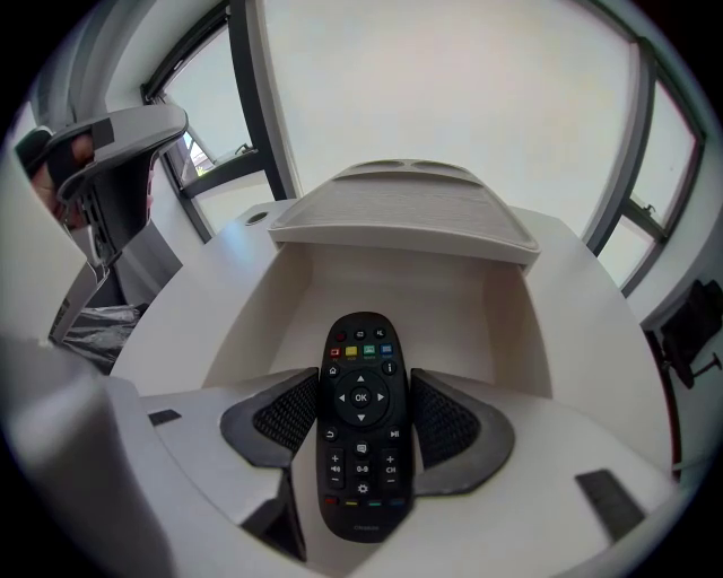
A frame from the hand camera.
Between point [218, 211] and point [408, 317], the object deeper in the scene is point [218, 211].
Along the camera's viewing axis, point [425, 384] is 8.7cm out.
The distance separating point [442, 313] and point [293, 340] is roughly 16.2cm.
